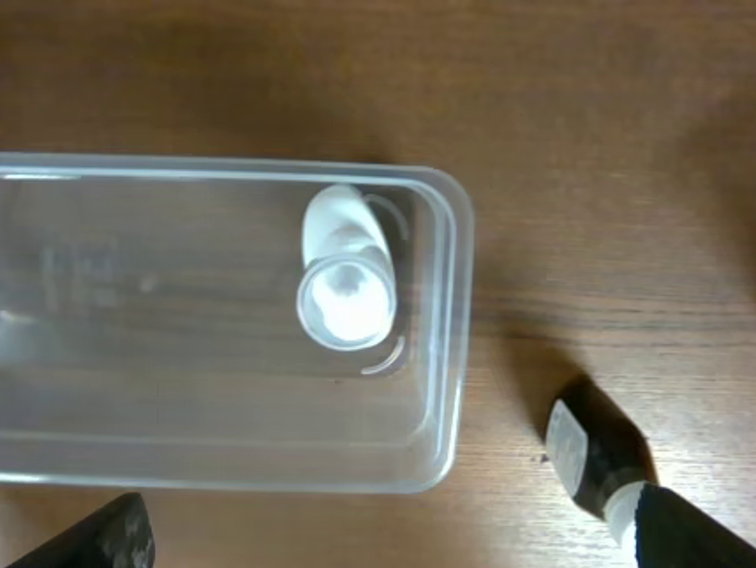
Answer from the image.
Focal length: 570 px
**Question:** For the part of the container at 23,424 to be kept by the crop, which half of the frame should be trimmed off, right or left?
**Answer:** right

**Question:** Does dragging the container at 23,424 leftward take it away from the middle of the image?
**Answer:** yes

